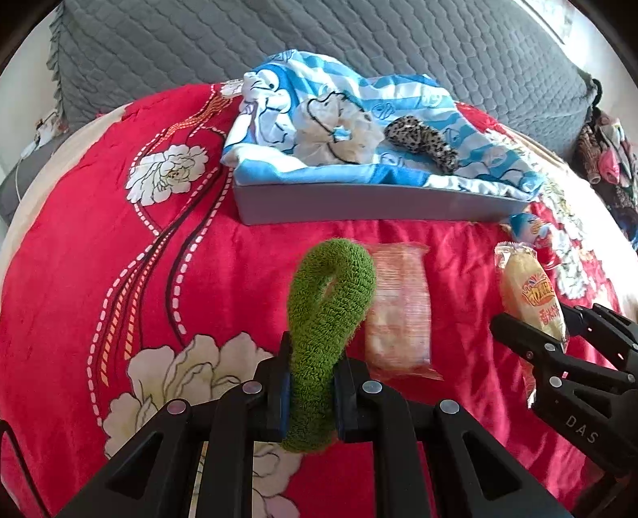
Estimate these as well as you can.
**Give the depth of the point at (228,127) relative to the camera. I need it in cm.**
~25.0 centimetres.

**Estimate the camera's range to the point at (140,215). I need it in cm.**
~16.7 centimetres.

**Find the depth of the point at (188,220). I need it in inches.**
~6.9 inches.

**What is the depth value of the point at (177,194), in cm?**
~18.6 centimetres.

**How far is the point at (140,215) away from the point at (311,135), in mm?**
~159 millimetres.

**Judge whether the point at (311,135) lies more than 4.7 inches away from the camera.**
Yes.

